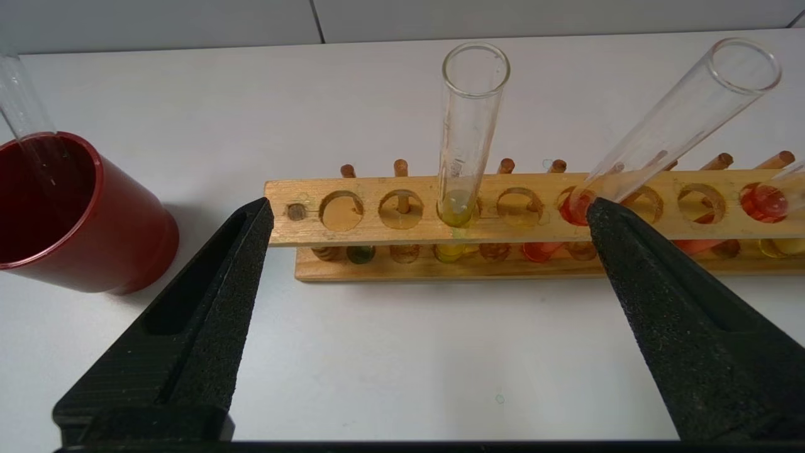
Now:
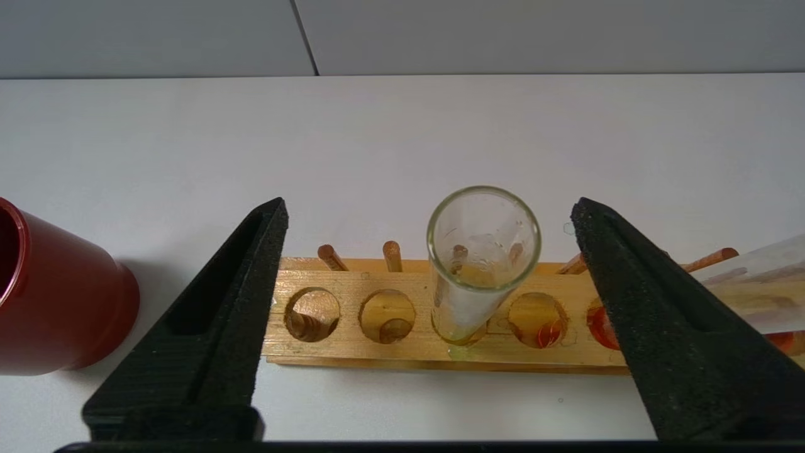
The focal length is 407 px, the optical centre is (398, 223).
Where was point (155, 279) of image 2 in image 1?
[191, 221]
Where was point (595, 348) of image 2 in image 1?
[564, 225]
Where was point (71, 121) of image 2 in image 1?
[103, 90]
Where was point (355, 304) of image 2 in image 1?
[375, 201]
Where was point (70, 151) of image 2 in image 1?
[104, 116]
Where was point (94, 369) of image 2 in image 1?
[143, 294]
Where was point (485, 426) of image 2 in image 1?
[482, 322]
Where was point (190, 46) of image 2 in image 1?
[212, 18]
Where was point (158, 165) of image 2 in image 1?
[185, 125]
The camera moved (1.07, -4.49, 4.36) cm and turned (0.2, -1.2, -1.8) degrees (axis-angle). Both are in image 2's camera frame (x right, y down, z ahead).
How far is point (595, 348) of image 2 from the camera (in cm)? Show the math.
In image 1: (564, 225)
Lens distortion: small
With the camera's turn undone = (564, 225) rotated by (-0.2, 1.2, 1.8) degrees = (574, 232)
Disparity in y = 232 - 348 = -116 px
Pixels from centre = 232 - 223 = 9 px
Depth = (focal length × move down - pixels from centre × move ahead) / disparity = (407 × (-4.49) - 9 × 4.36) / (-116) = (-1827.43 - 39.24) / (-116) = -1866.67 / (-116) = 16.1 cm
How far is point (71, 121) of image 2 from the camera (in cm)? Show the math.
In image 1: (103, 90)
Lens distortion: small
With the camera's turn undone = (103, 90) rotated by (-0.2, 1.2, 1.8) degrees = (120, 85)
Disparity in x = 120 - 71 = 49 px
Pixels from centre = 120 - 398 = -278 px
Depth = (focal length × move right - pixels from centre × move ahead) / disparity = (407 × 1.07 - (-278) × 4.36) / 49 = (435.49 - (-1212.08)) / 49 = 1647.57 / 49 = 33.6 cm
